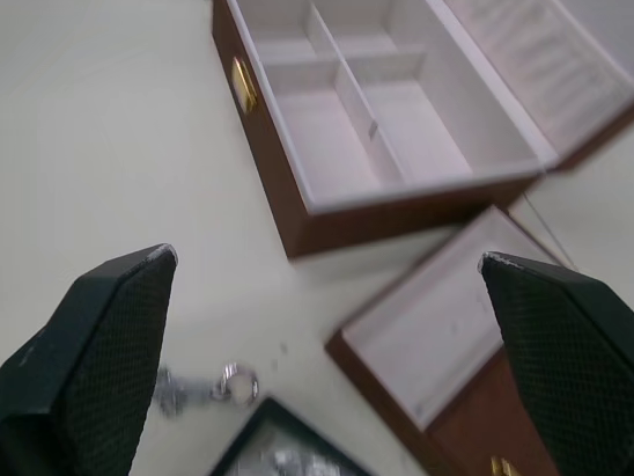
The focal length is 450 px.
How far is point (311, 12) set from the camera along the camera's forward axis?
38.2cm

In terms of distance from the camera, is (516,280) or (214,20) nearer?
(516,280)

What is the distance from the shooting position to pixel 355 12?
40.1cm

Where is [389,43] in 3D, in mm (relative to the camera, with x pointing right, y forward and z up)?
(66, 411, 177)

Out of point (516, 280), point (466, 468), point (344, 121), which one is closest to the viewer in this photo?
point (516, 280)

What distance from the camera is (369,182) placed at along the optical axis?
0.326m

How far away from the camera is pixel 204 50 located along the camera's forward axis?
0.367 meters

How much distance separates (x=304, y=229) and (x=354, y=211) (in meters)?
0.030

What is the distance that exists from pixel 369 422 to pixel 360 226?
110 mm

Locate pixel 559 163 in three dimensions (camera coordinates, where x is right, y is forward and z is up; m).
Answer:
(0.158, 0.301, 0.048)

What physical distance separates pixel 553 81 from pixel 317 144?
0.166m

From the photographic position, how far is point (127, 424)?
0.074 m

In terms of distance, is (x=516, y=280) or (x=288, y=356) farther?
(x=288, y=356)

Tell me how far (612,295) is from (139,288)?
80mm

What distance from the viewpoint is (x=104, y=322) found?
0.214 ft

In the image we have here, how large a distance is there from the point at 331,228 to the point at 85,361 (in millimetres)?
214

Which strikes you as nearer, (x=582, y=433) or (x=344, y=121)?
(x=582, y=433)

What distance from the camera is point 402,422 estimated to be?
0.765 ft

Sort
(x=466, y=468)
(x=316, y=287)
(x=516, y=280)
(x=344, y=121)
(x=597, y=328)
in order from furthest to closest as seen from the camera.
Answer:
(x=344, y=121)
(x=316, y=287)
(x=466, y=468)
(x=516, y=280)
(x=597, y=328)

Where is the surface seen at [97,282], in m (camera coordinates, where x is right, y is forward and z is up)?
(-0.036, 0.073, -0.007)

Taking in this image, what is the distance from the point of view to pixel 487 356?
25.5cm

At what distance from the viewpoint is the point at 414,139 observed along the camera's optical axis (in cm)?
35.5

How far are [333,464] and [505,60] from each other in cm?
30.1
